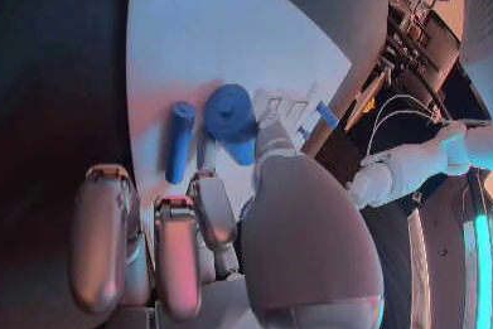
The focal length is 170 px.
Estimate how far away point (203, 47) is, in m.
0.087
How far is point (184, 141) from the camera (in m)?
0.101
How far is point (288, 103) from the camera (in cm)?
16.4
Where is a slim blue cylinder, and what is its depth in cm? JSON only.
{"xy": [178, 141], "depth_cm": 9.9}
